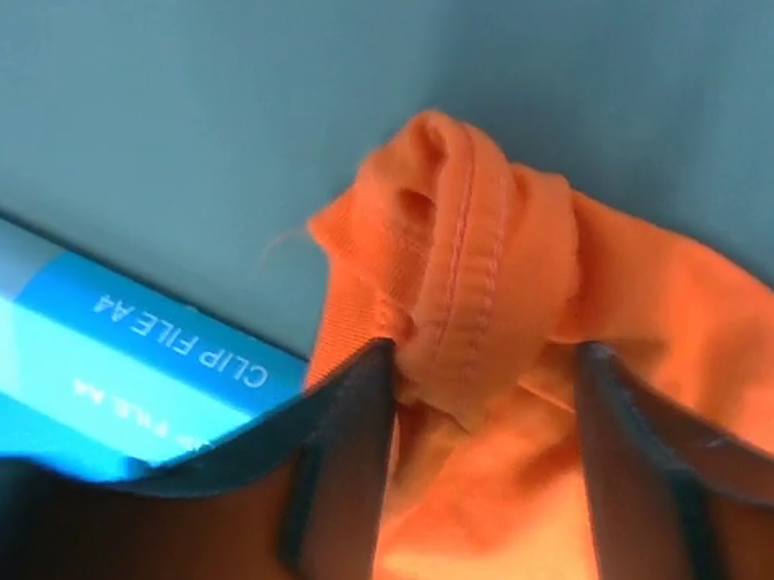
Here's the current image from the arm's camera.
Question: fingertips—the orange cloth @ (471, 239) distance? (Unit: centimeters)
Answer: 3.8

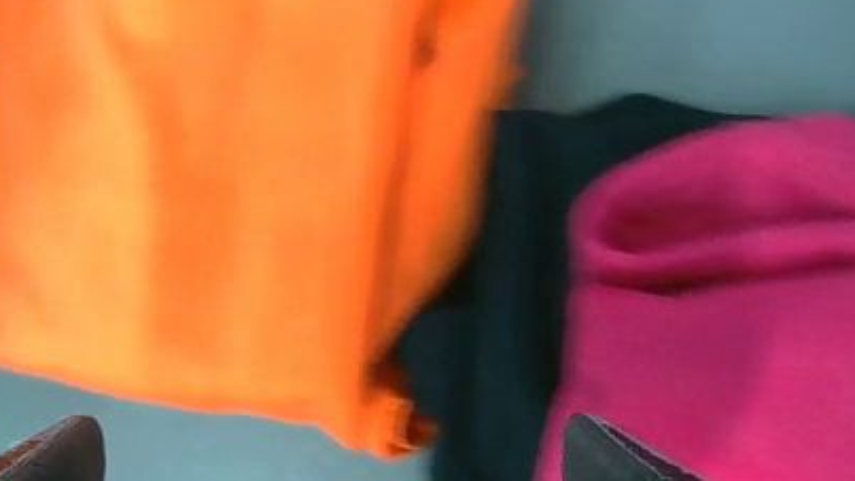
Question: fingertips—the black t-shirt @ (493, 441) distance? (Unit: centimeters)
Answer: 8.0

